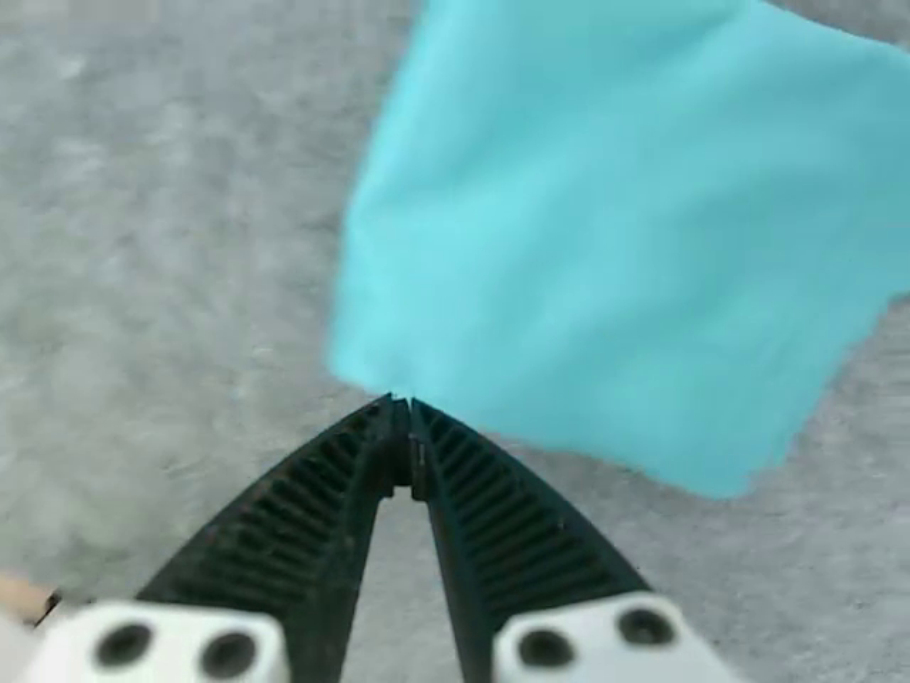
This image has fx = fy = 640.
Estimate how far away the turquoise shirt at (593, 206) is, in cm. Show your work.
True size ~ 17.3 cm
Edges: (372, 141), (894, 295)
Apparent size = sqrt((894 - 372)**2 + (295 - 141)**2) = 544 px
Distance from the camera = focal length * true size / apparent size = 640 * 17.3 / 544 = 20.4 cm
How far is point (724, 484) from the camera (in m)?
0.237
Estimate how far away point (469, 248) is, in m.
0.202
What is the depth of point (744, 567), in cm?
28.1
